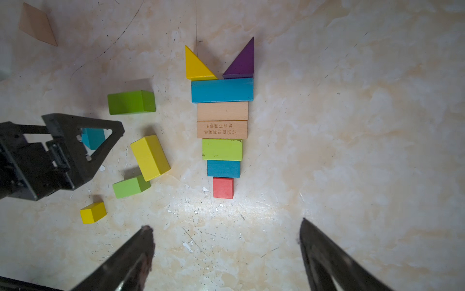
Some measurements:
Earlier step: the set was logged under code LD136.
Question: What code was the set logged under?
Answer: The set was logged under code LD136.

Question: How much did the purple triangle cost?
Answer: I can't tell its price from the photo.

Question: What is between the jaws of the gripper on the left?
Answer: A small blue block is between its jaws.

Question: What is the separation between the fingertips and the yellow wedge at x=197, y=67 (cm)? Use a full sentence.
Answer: Right now, the yellow wedge at x=197, y=67 is 19.3 cm from the gripper tips.

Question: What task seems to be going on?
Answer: Colored blocks seem to be getting arranged into a pattern on a flat surface.

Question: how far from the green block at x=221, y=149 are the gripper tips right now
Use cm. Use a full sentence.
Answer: The gap from the gripper tips to the green block at x=221, y=149 is around 14.9 cm.

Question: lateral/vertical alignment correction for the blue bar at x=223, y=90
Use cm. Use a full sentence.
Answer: The planar move that aligns the end effector with the blue bar at x=223, y=90 is 0.8 cm to the left and 4.5 cm up.

